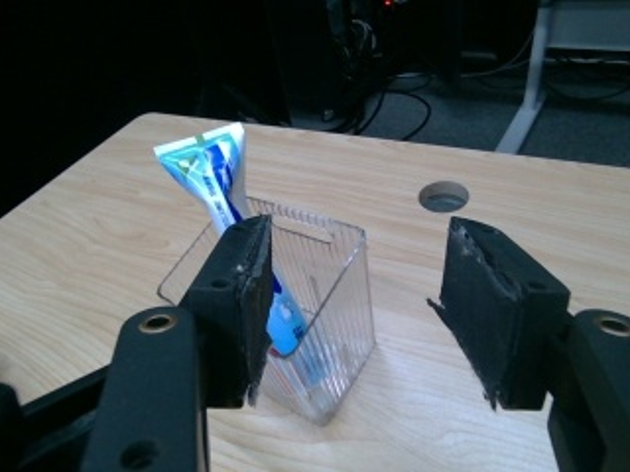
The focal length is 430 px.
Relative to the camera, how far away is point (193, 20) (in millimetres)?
1416

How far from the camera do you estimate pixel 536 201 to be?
0.397 m

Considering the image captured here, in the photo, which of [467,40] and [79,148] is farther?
[467,40]

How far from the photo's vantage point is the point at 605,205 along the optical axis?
1.234ft

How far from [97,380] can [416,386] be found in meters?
0.268

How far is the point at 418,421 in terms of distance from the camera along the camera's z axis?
0.924 ft

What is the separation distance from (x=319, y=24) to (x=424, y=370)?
1.520 m

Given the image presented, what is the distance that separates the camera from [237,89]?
1627 mm

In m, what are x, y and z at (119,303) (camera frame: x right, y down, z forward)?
(-0.192, 0.067, 0.423)

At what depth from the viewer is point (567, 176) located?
41.3cm

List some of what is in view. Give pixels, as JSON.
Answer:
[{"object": "cup", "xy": [327, 286]}]

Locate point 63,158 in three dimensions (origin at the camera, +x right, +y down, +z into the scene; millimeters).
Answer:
(-623, -193, 1071)

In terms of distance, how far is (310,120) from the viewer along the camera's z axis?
185.2cm

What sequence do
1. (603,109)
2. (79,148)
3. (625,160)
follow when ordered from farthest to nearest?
(603,109), (625,160), (79,148)

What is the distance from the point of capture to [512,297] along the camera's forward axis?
0.238 feet

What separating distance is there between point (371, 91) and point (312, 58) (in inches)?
12.63

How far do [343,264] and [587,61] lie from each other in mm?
1995

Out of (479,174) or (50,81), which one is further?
(50,81)
